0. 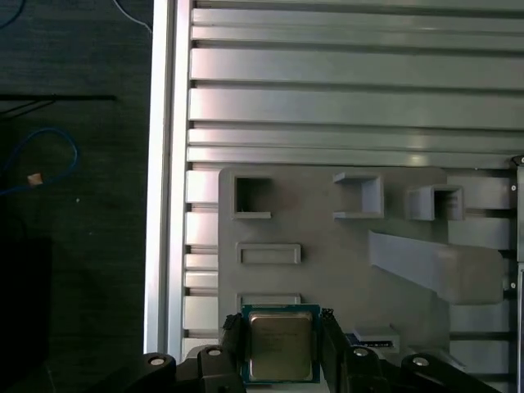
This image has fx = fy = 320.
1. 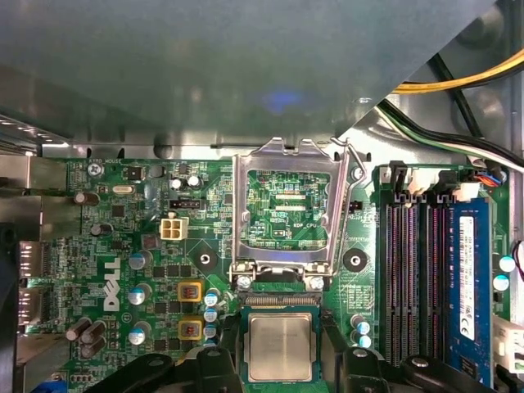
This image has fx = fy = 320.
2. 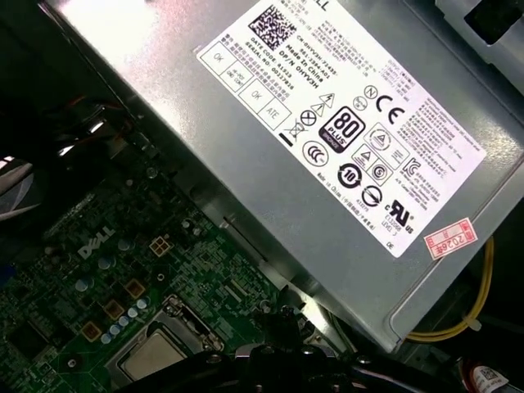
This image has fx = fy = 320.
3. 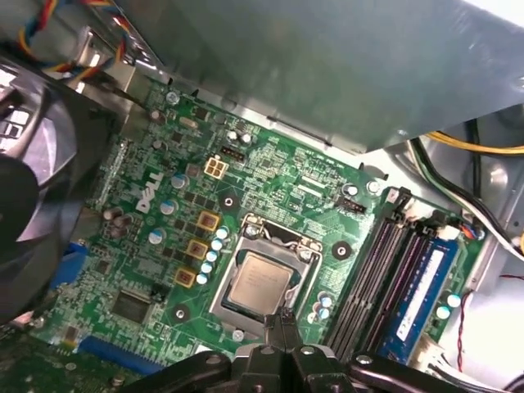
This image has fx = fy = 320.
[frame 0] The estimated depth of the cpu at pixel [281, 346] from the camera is 14.5 centimetres.
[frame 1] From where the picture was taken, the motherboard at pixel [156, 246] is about 15.9 centimetres away.
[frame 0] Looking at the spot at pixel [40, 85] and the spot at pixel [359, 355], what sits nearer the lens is the spot at pixel [359, 355].
